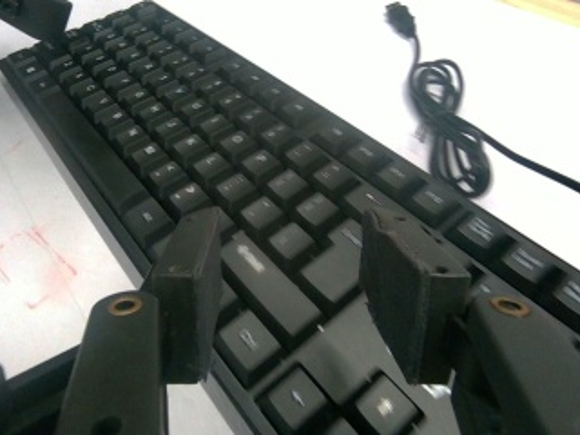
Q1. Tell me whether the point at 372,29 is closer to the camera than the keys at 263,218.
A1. No

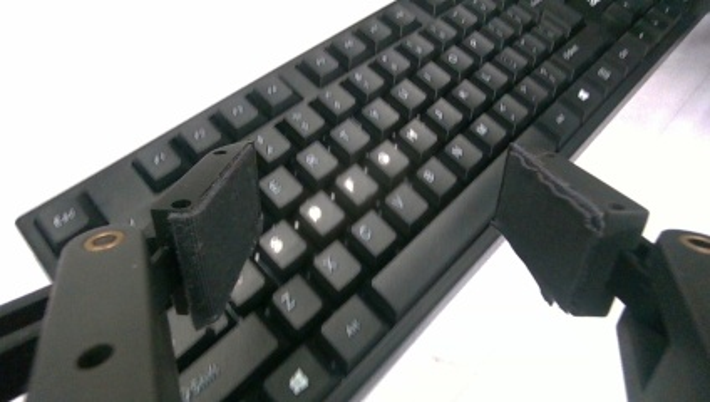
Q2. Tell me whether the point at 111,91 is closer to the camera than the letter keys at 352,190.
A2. No

